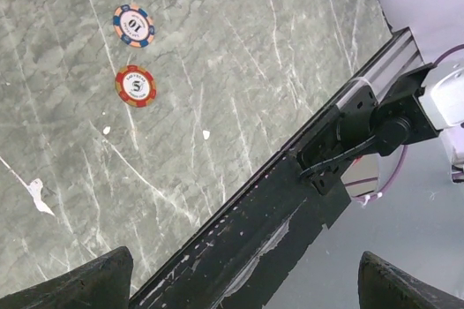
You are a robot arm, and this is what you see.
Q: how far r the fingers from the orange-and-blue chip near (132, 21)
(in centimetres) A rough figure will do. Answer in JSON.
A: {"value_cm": 32}
